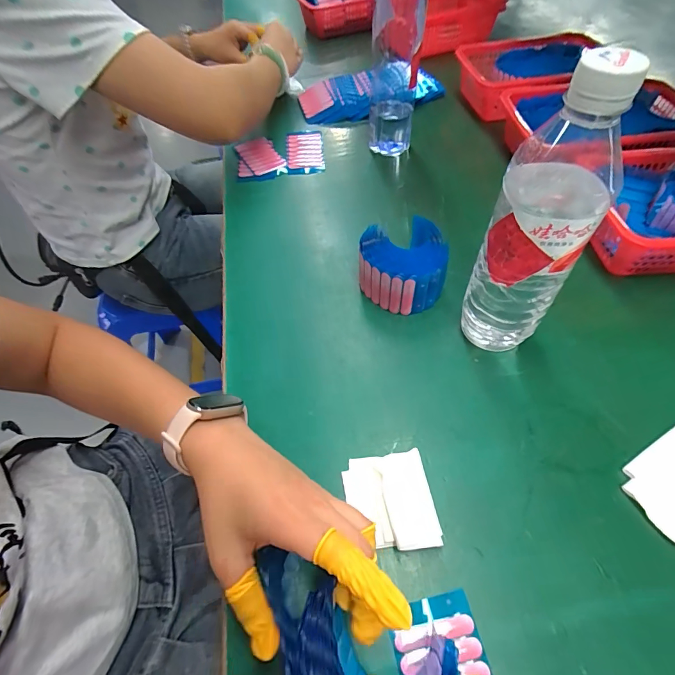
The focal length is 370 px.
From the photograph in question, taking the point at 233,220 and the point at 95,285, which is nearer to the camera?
the point at 233,220

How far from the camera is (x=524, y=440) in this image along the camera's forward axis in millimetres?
306

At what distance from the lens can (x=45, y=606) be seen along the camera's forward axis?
28.3cm

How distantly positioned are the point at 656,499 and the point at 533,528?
0.300ft

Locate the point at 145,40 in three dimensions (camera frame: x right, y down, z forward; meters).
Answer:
(-0.207, -0.321, 0.402)

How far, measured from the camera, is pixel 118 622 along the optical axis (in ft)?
1.033

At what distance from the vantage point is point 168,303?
0.733 meters

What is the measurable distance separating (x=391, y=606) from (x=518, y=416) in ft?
0.655

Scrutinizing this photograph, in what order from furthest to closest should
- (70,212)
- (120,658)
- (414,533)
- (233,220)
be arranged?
(70,212)
(233,220)
(120,658)
(414,533)

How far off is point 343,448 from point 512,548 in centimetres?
14.0

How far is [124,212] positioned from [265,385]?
0.477m

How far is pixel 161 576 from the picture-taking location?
36.8 cm

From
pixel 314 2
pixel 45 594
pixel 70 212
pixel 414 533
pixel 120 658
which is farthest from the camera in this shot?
pixel 314 2

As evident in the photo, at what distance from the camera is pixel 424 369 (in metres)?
0.354

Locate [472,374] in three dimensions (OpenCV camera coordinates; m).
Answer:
(0.126, 0.035, 0.347)

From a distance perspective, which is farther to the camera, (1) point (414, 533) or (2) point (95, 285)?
(2) point (95, 285)

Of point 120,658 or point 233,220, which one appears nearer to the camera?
point 120,658

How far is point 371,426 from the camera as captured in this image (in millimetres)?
321

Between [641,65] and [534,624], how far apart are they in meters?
0.324

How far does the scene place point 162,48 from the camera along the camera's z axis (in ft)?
1.356

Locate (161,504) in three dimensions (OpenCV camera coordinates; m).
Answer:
(-0.188, 0.180, 0.400)

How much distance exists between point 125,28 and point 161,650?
62.0 centimetres

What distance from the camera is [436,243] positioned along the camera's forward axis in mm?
351
